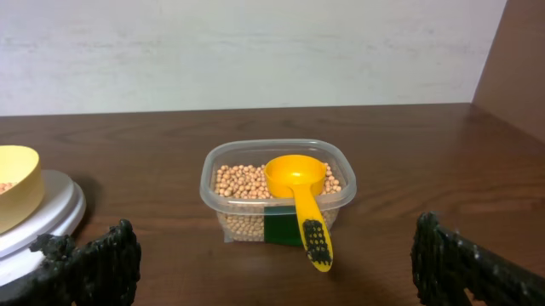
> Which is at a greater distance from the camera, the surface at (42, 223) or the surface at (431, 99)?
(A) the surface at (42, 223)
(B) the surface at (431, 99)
B
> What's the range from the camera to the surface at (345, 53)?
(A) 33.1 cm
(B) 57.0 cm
B
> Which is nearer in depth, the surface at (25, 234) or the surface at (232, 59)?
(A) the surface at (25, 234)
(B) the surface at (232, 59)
A
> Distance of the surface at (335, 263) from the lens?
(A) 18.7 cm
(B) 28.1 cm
B
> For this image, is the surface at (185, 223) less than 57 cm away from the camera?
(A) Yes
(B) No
A
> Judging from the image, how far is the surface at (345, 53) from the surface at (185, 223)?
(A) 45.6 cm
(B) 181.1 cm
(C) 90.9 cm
A
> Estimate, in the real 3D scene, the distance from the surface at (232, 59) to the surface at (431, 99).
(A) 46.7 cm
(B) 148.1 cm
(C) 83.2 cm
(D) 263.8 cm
A
